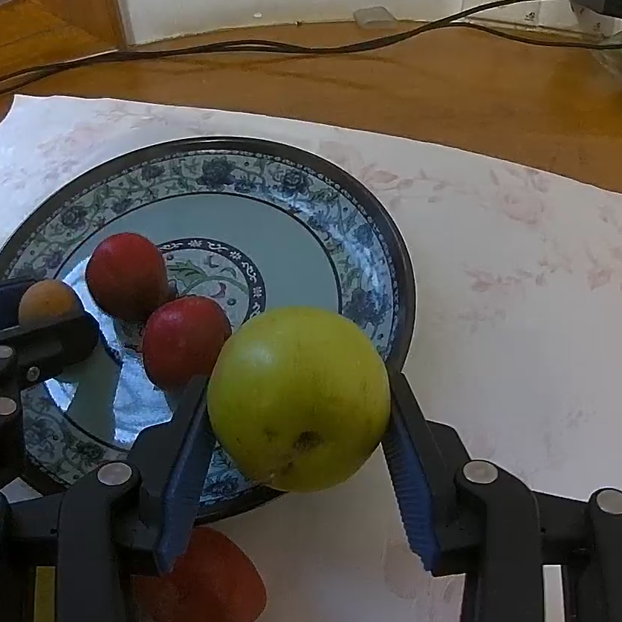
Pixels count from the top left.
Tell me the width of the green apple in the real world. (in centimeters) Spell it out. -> Four centimetres.
